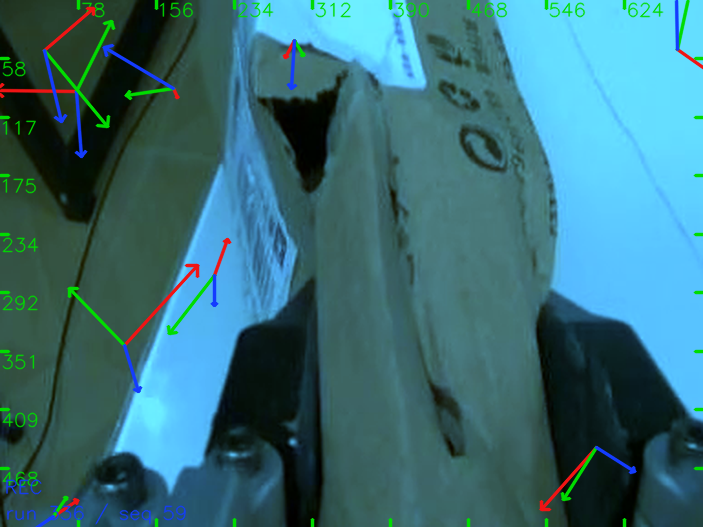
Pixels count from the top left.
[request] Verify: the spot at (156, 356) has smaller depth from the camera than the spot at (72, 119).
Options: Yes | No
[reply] Yes
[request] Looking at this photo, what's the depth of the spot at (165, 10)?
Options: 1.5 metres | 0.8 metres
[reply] 1.5 metres
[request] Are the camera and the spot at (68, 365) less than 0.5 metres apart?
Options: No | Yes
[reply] No
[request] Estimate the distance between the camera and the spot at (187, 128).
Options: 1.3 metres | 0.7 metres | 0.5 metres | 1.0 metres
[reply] 1.3 metres
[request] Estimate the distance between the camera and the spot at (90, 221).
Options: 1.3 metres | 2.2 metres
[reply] 1.3 metres
